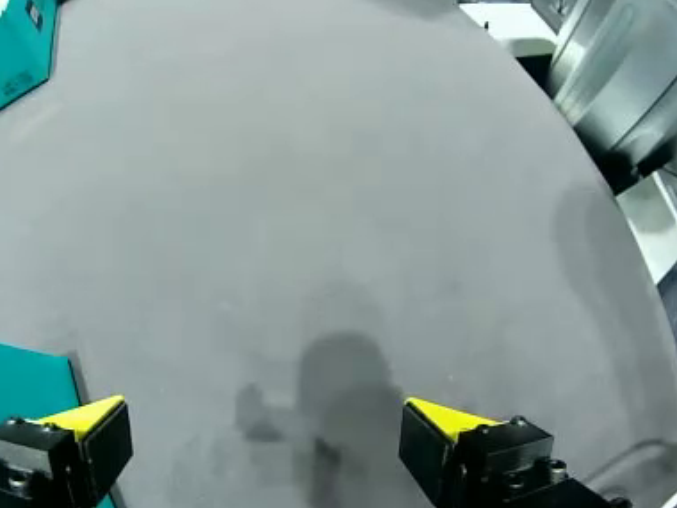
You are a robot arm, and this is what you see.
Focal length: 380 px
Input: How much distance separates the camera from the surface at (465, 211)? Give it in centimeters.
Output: about 34.5 centimeters
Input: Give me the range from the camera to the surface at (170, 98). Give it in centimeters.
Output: about 36.7 centimeters
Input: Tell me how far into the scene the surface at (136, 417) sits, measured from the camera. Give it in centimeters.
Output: about 25.5 centimeters
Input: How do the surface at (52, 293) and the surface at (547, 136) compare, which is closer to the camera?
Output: the surface at (52, 293)
